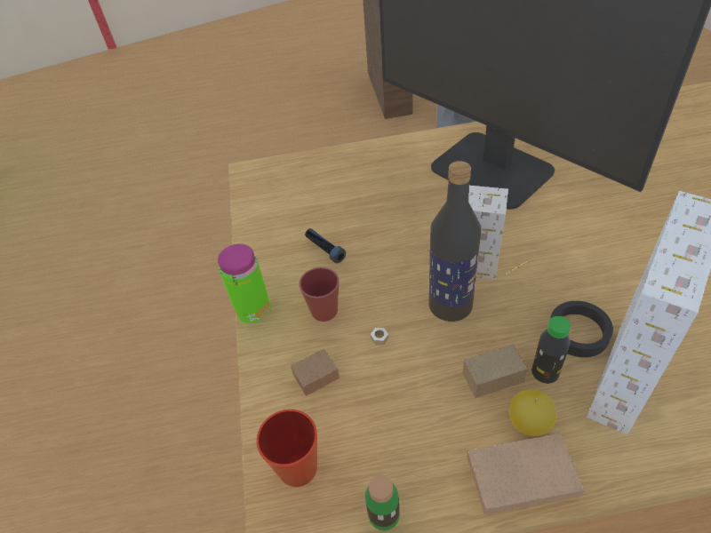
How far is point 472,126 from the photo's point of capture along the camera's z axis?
4.503 ft

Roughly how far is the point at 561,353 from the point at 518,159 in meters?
0.545

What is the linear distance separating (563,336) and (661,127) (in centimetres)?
38.3

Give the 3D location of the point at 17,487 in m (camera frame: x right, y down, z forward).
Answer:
(-0.975, 0.637, 1.707)

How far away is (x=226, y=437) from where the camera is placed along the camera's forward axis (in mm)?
1760

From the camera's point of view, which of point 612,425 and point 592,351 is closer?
point 612,425

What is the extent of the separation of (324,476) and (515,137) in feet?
2.390

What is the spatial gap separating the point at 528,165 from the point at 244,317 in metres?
0.672

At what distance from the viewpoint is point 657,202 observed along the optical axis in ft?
3.804

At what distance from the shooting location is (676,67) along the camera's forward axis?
864mm

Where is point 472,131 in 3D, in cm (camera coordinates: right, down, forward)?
(26.9, -31.2, 136.1)

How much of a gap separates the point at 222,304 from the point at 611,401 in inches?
60.26

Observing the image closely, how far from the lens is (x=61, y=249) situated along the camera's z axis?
2361 millimetres

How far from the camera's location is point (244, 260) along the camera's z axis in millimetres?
943

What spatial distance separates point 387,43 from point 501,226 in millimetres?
532

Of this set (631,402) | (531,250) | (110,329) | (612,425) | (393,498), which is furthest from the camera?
(110,329)

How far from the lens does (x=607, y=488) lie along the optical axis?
80.4 centimetres

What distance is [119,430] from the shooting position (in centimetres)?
180.3

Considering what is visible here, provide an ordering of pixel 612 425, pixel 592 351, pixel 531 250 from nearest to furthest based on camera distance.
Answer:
1. pixel 612 425
2. pixel 592 351
3. pixel 531 250

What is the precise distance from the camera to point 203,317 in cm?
207.2

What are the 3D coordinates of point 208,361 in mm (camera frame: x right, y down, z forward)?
(-483, 314, 1945)

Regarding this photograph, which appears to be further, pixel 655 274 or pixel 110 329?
pixel 110 329

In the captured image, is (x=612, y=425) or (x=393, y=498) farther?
(x=612, y=425)
